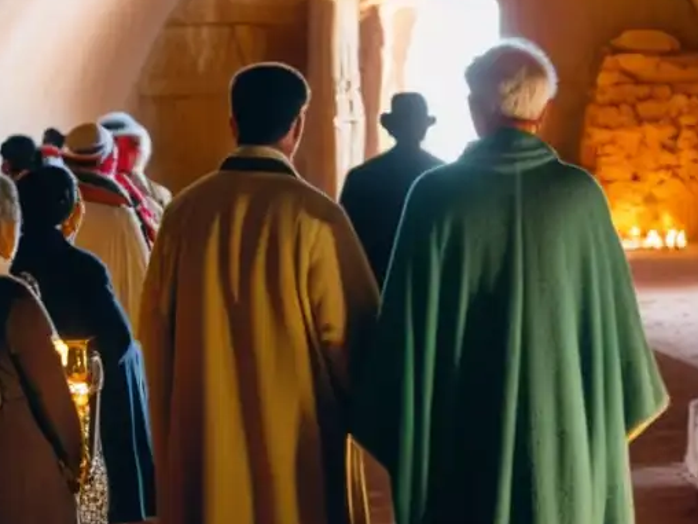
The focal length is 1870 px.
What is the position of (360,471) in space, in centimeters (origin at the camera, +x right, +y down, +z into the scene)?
(3, 50, 453)

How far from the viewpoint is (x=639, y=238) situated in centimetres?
1374

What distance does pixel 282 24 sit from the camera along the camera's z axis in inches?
525

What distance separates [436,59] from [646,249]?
5534mm

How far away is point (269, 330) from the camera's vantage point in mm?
4306

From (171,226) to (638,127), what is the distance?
963 centimetres

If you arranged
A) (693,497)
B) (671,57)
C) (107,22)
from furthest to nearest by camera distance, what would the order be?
(671,57)
(107,22)
(693,497)

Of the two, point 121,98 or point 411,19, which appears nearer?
point 121,98

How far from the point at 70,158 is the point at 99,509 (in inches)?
62.6

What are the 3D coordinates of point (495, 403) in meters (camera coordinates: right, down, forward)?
(0.32, 0.31, 4.07)

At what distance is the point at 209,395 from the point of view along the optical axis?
171 inches

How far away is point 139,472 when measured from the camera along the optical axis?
5491 mm

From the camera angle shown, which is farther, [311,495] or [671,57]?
[671,57]

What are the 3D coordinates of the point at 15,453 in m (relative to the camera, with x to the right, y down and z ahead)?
(-0.75, 0.43, 4.24)

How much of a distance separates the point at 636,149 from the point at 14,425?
392 inches

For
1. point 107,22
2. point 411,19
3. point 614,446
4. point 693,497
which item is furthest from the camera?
point 411,19

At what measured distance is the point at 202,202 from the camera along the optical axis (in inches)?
172

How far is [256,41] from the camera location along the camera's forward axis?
1339cm

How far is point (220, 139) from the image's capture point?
1341cm

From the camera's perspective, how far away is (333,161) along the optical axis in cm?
1304

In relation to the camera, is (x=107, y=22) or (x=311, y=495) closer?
(x=311, y=495)

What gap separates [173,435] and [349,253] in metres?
0.60

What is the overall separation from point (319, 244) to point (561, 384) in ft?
2.13
